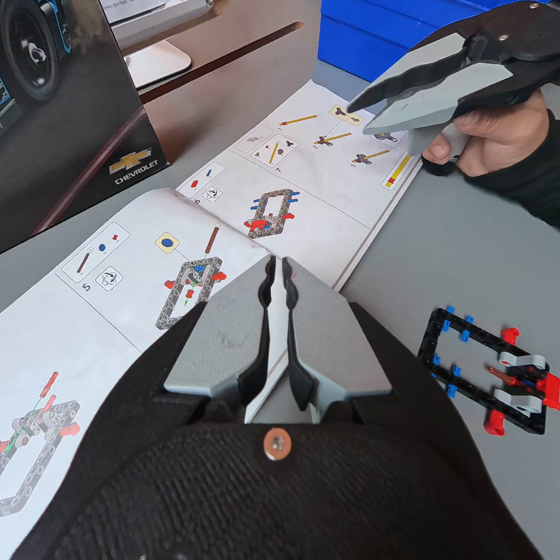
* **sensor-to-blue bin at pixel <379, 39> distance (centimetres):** 31
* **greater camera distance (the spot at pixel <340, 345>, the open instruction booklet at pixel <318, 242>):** open instruction booklet at pixel <318, 242>
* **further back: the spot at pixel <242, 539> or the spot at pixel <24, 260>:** spot at pixel <24, 260>
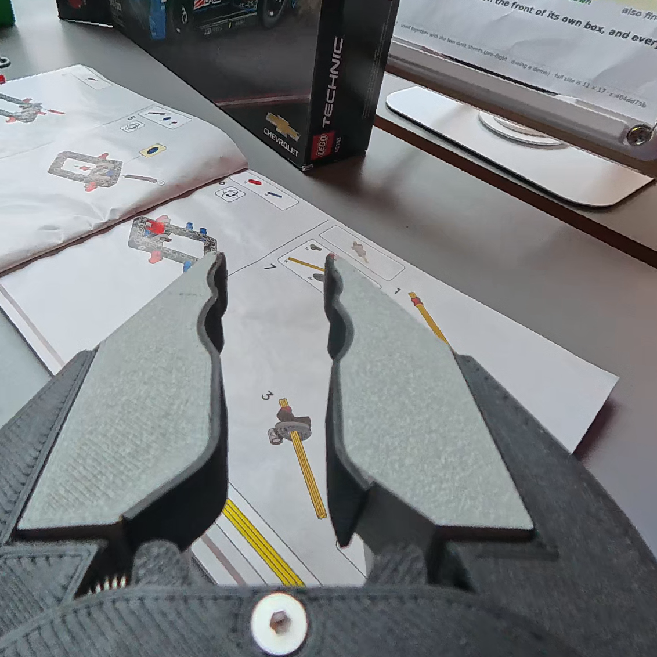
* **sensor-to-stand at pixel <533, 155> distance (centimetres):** 41
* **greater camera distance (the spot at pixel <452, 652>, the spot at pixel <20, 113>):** spot at pixel <20, 113>
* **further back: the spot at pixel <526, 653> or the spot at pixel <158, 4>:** spot at pixel <158, 4>
